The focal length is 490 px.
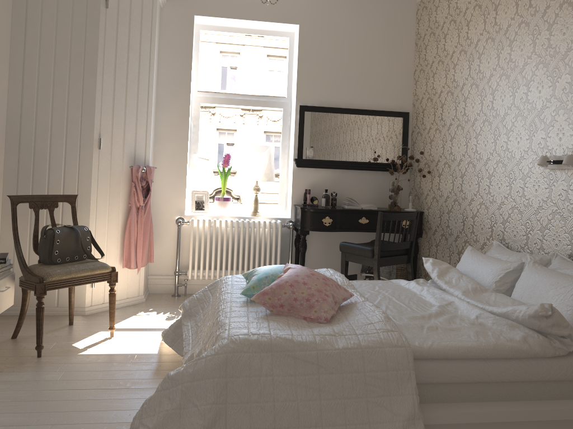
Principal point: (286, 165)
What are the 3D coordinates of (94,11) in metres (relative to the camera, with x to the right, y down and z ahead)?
(-1.42, -1.14, 3.65)

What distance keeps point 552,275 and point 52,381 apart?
2.49 metres

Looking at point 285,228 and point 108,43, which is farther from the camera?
point 285,228

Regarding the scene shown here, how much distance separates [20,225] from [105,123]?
3.11 ft

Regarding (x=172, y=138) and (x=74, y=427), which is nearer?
(x=74, y=427)

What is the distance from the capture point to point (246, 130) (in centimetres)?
472

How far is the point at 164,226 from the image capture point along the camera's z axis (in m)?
4.35

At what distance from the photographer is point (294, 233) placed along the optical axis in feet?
14.8

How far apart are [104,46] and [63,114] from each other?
0.59 meters

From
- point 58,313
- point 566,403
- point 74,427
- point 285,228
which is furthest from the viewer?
point 285,228

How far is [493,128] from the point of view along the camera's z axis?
3.32m

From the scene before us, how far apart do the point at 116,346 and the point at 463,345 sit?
2.10m

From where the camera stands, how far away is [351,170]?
15.1 feet

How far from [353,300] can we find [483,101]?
1907 millimetres

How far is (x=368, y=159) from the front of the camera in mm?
4624

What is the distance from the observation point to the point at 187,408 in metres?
1.62

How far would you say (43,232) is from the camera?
2996 millimetres

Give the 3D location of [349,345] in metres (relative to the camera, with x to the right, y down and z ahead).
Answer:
(0.23, 0.65, 1.79)

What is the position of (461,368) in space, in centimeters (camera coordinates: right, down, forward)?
(66, 77, 187)

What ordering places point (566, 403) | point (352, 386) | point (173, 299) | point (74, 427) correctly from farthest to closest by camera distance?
point (173, 299) → point (74, 427) → point (566, 403) → point (352, 386)

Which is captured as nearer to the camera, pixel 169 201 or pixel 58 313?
pixel 58 313

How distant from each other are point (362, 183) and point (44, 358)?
9.57ft

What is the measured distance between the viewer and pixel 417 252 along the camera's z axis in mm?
4343
